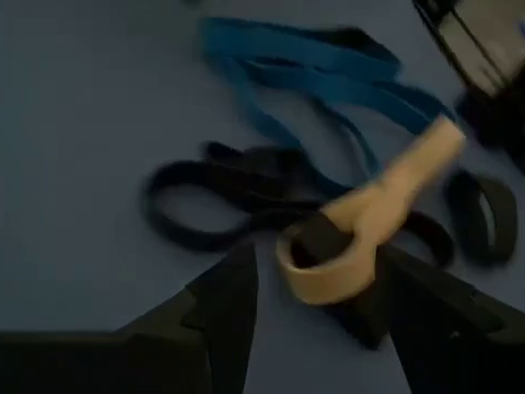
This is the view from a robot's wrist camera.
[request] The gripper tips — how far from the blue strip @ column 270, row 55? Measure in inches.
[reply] 6.5
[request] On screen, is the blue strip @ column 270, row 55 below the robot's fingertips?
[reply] no
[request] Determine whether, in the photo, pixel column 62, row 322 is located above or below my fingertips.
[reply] below
